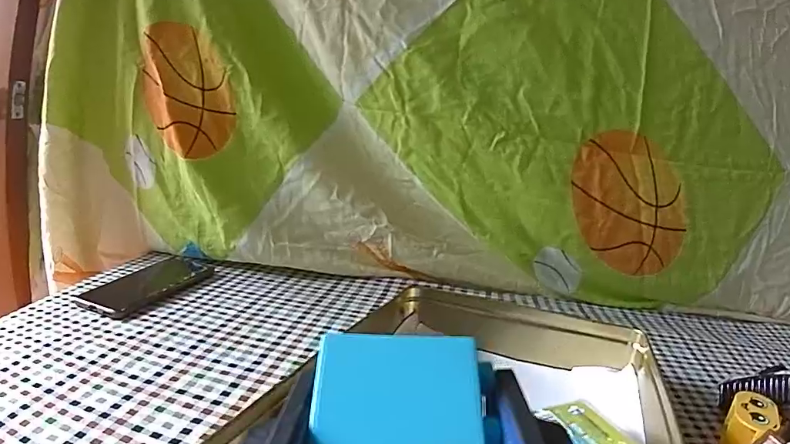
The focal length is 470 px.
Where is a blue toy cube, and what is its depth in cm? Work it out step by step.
Pixel: (396, 400)
Endpoints: (309, 413), (486, 418)
Apparent size = √((486 − 309)² + (418 − 413)²) = 177 px
Actual size ≈ 3.8 cm
Depth = focal length × actual size ÷ apparent size = 470 × 3.8 ÷ 177 = 10.1 cm
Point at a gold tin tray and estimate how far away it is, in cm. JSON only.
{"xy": [520, 327], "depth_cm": 36.2}
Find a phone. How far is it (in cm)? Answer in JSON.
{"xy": [146, 286], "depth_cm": 42.5}
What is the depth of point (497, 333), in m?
0.370
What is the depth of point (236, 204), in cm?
50.3
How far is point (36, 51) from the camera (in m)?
0.450
